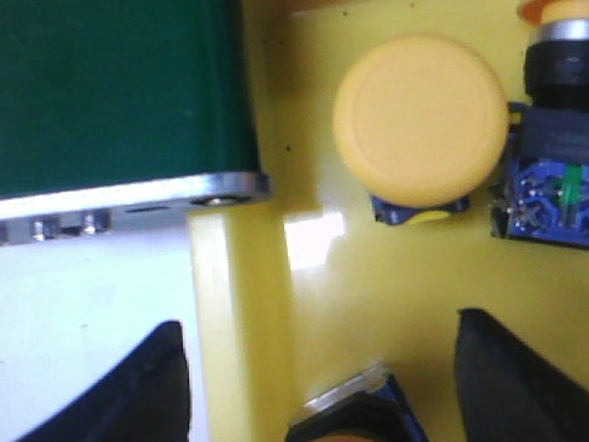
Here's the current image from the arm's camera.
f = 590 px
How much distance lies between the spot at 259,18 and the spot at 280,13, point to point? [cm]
0.9

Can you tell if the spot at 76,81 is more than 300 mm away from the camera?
no

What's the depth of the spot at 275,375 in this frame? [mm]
192

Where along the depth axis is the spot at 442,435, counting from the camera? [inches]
7.7

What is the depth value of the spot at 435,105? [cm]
12.4

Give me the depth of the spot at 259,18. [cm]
20.3

